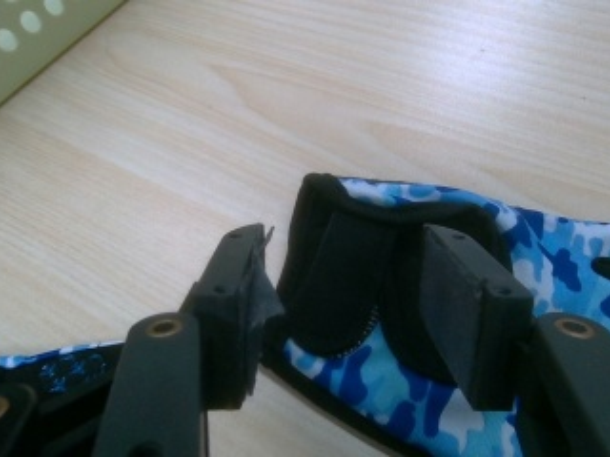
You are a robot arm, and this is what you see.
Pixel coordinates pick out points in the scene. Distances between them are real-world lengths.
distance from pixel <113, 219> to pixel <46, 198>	3.5 centimetres
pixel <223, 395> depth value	7.2 centimetres
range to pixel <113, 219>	16.5 centimetres
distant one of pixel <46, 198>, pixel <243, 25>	pixel <243, 25>
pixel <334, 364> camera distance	11.8 centimetres
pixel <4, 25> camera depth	18.8 centimetres
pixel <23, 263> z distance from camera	15.9 centimetres
